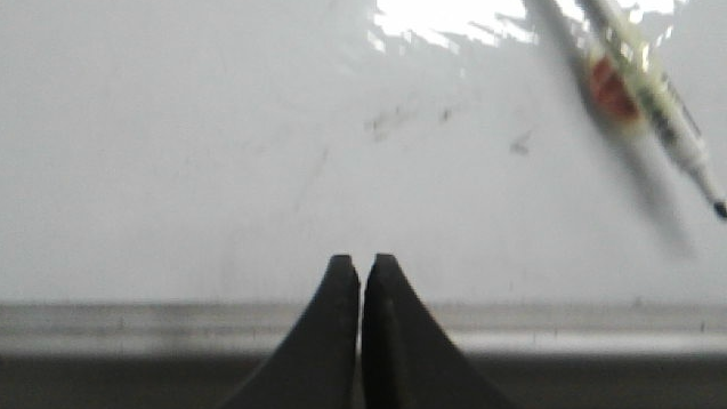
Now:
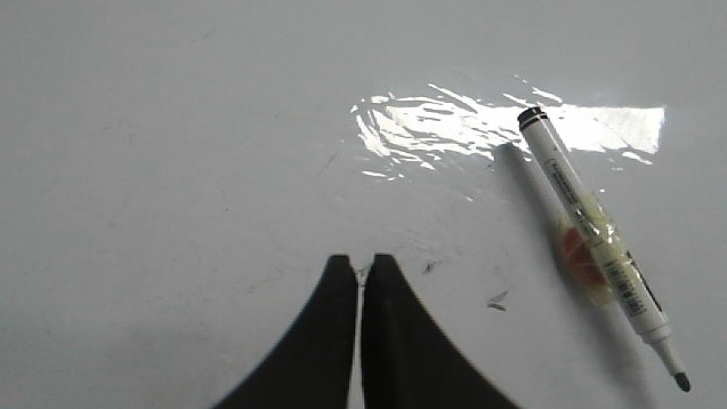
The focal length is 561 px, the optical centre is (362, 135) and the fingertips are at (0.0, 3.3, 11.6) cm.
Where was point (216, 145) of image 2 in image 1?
out of view
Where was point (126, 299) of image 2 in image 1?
[132, 169]
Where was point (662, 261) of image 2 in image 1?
[702, 85]
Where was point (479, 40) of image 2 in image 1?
out of view
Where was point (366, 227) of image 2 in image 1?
[377, 78]
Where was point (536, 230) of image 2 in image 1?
[562, 62]
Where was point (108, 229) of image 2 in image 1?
[103, 98]
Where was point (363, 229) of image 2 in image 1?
[373, 79]
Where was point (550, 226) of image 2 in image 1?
[578, 57]
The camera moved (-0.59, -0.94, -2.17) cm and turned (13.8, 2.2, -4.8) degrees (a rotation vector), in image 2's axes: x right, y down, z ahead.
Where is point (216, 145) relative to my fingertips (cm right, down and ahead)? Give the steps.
In image 1: out of view, so can't triangulate
Estimated depth ≈ 27.9 cm
Right of the camera = (x − centre x) × depth ÷ focal length = (216 − 362) × 27.9 ÷ 561 = -7.3 cm
Down from the camera = (y − centre y) × depth ÷ focal length = (145 − 135) × 27.9 ÷ 561 = 0.5 cm
Offset = (right, down, depth) − fingertips = (-7.3, 0.5, 27.9) − (0.0, 3.3, 11.6) = (-7.3, -2.8, 16.3) cm
Is that point where the fingertips would close? no
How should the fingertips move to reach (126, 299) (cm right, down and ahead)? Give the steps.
In image 1: (132, 169)
Lens distortion: small
Without the rotation = (132, 169) rotated by (-13.8, -2.2, 4.8) degrees = (88, 289)
Parallax in x = 88 − 126 = -38 px
Pixels from centre = 88 − 362 = -274 px
Depth = (focal length × move right − pixels from centre × move ahead) ÷ parallax = (561 × (-0.59) − (-274) × (-2.17)) ÷ (-38) = (-330.99 − 594.58) ÷ (-38) = -925.57 ÷ (-38) = 24.4 cm
Right of the camera = (x − centre x) × depth ÷ focal length = (126 − 362) × 24.4 ÷ 561 = -10.3 cm
Down from the camera = (y − centre y) × depth ÷ focal length = (299 − 135) × 24.4 ÷ 561 = 7.1 cm
Offset = (right, down, depth) − fingertips = (-10.3, 7.1, 24.4) − (0.0, 3.3, 11.6) = (-10.3, 3.8, 12.8) cm
Is that point where the fingertips would close? no
